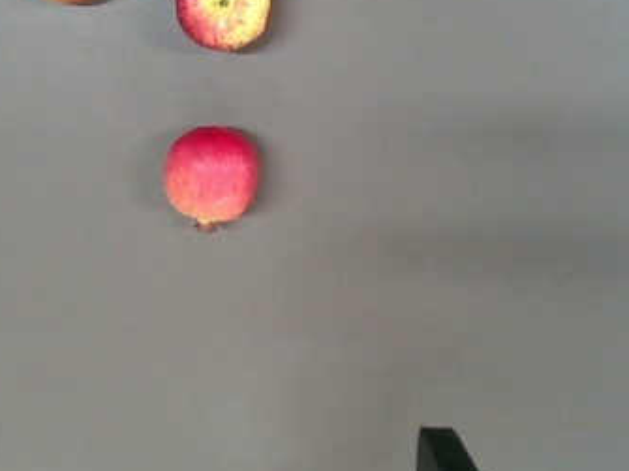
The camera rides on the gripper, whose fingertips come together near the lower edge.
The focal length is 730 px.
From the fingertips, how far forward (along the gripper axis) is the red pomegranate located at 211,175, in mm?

409 millimetres

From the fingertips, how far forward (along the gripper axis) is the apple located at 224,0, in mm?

395 millimetres

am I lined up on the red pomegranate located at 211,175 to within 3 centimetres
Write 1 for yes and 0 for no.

0

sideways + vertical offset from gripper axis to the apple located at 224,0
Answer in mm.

8 millimetres left and 169 millimetres up

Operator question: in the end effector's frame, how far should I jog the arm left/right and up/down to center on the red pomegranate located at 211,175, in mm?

19 millimetres left and 38 millimetres up

